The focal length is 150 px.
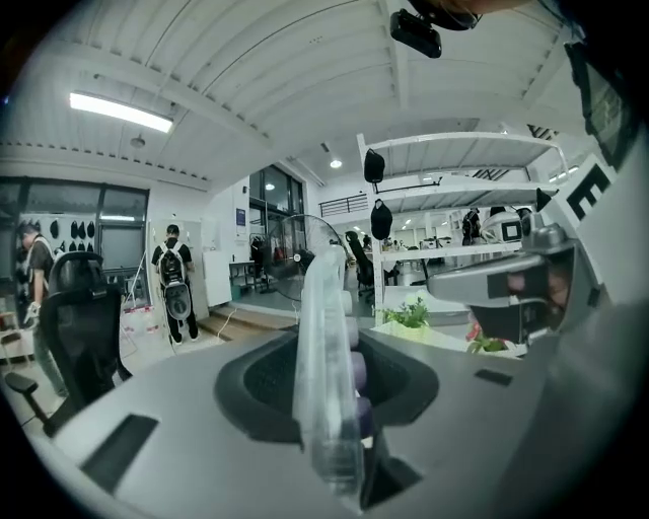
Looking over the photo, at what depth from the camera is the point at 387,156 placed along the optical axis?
110.3cm

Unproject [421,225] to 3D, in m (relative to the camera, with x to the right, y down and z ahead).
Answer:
(4.295, -1.422, 6.086)

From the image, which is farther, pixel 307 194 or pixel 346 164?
pixel 307 194

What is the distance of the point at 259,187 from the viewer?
4.552 metres

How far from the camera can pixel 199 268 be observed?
223.9cm

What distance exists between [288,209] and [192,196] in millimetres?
3877

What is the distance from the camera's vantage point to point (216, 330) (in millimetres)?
1823

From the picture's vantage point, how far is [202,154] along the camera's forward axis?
180.9cm

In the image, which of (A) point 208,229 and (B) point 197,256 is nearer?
(B) point 197,256

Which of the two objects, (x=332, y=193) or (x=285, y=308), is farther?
(x=332, y=193)

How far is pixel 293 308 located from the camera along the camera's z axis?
2201mm

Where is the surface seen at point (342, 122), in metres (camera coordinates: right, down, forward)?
(0.220, -1.732, 1.567)

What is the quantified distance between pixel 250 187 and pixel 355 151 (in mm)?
4102

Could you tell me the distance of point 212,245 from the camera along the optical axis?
8.911ft

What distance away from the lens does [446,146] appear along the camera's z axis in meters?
0.868

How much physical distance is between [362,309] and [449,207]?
1569 mm

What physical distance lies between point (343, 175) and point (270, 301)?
7.013 m
